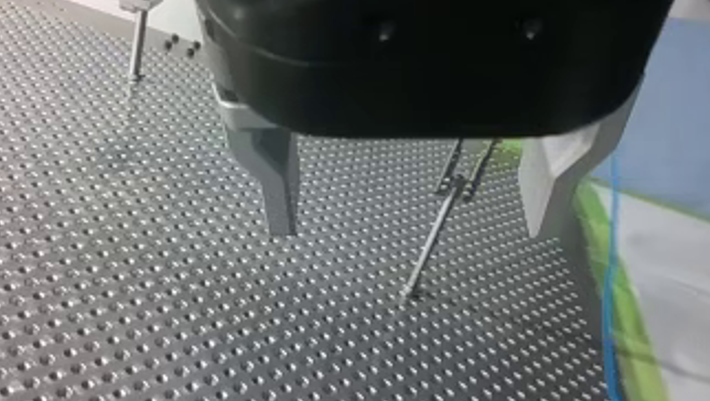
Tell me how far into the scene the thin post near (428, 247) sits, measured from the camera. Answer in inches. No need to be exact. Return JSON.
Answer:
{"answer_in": 22}
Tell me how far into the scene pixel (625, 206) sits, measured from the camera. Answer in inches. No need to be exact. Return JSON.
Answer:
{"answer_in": 36}
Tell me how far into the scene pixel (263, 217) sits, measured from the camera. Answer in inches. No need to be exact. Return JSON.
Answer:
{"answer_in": 25}
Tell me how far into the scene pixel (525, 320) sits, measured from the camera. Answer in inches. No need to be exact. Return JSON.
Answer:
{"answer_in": 24}
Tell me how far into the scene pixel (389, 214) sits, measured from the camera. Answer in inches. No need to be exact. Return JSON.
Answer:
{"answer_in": 27}
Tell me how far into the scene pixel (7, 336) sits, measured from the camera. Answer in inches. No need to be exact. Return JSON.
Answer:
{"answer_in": 17}
